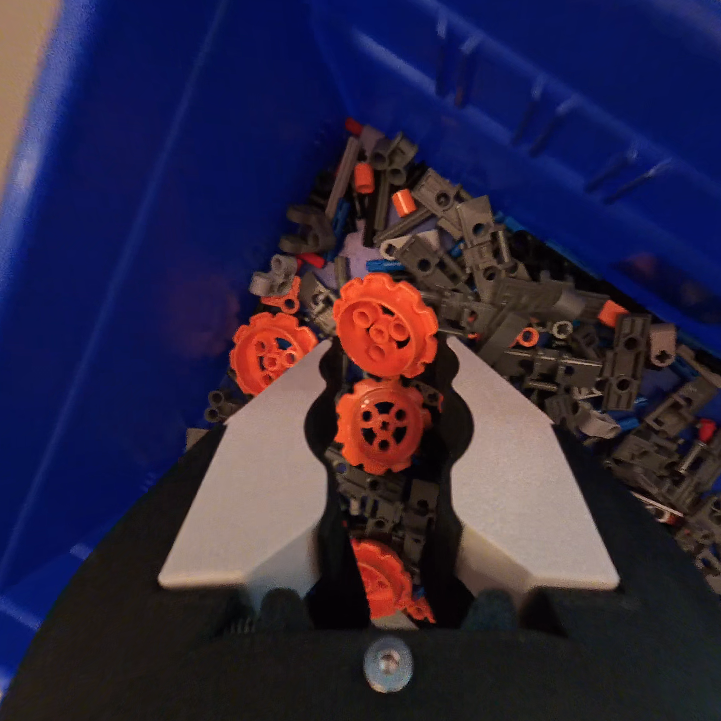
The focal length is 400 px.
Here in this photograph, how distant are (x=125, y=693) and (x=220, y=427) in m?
0.05

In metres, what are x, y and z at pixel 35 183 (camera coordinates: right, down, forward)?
(-0.058, -0.031, 0.080)

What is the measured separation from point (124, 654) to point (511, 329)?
0.14 meters

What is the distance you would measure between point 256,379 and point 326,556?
0.11 metres

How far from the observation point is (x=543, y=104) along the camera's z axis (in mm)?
89

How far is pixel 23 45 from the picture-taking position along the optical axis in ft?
0.60

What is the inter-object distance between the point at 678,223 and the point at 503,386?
2.28 inches

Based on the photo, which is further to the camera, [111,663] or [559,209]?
[559,209]

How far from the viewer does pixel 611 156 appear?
3.54 inches

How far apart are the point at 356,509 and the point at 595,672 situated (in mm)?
144

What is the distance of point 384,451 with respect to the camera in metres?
0.15

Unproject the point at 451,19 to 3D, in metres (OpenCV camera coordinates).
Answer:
(0.019, -0.069, 0.085)

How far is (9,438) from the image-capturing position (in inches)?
4.18

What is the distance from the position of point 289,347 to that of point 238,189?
0.06 meters

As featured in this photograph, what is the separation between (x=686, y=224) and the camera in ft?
0.31

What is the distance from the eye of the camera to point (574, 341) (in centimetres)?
14.8

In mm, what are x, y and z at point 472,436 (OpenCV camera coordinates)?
(25, 17, 87)

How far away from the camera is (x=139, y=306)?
0.389 feet

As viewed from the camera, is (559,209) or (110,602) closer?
(110,602)

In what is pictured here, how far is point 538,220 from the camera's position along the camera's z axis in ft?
0.46
